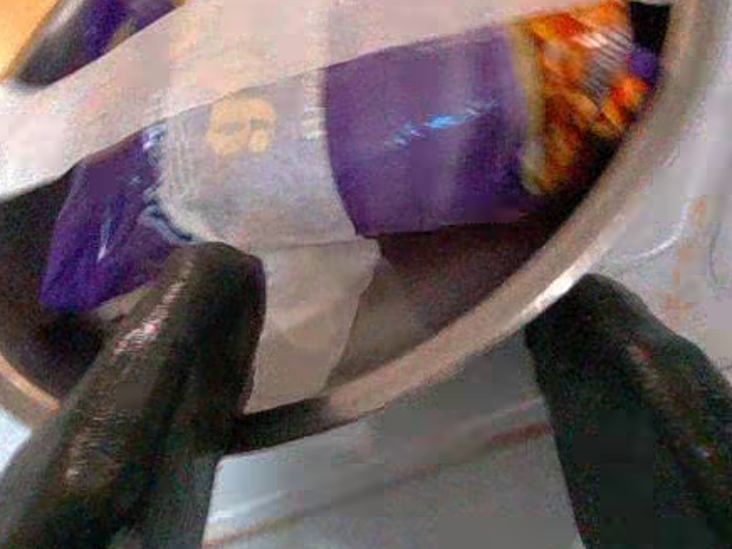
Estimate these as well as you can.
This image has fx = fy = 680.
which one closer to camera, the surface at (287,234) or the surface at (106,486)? surface at (106,486)
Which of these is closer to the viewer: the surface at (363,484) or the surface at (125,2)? surface at (363,484)
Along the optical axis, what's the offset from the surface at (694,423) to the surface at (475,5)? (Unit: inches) 1.4
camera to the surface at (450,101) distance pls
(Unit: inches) 3.9
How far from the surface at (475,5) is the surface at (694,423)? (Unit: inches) 2.6
